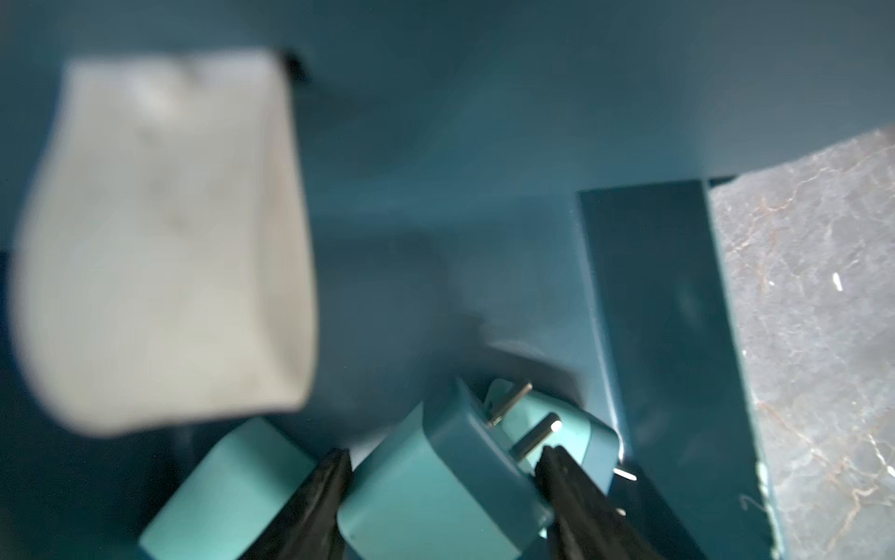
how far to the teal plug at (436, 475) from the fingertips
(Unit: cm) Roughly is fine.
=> around 2 cm
